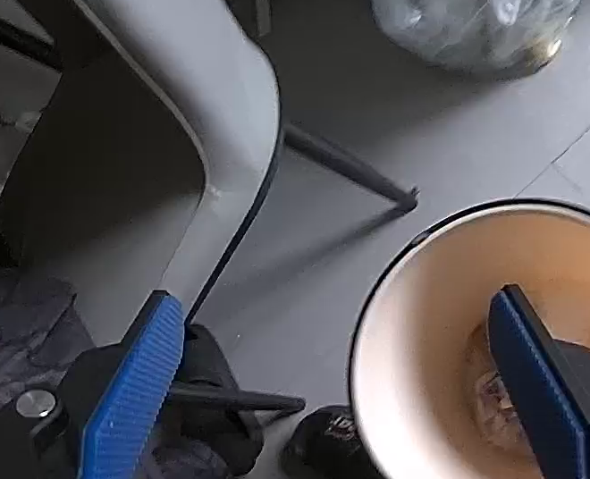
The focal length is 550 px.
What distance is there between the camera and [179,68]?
0.410 m

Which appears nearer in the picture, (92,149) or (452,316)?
(452,316)

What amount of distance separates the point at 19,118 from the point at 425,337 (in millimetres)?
1092

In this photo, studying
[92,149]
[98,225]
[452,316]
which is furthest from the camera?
[92,149]

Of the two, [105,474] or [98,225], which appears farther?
[98,225]

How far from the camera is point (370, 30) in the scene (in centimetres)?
101.3

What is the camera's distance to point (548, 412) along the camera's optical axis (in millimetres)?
82

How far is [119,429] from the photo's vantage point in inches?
3.29

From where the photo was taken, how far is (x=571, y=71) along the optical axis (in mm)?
771

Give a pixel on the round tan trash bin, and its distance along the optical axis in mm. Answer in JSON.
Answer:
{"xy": [422, 357], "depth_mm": 489}

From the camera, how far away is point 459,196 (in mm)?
831

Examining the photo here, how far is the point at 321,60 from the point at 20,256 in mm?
691

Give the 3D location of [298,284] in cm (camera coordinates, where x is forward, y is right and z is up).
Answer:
(94.9, 0.5, -7.8)

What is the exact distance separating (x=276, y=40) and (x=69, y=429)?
116.0cm

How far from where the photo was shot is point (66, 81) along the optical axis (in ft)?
2.424

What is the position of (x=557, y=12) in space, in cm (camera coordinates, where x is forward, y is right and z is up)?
(71.4, 39.9, 33.4)

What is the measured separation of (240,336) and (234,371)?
0.214ft

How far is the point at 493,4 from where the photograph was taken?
2.235 feet
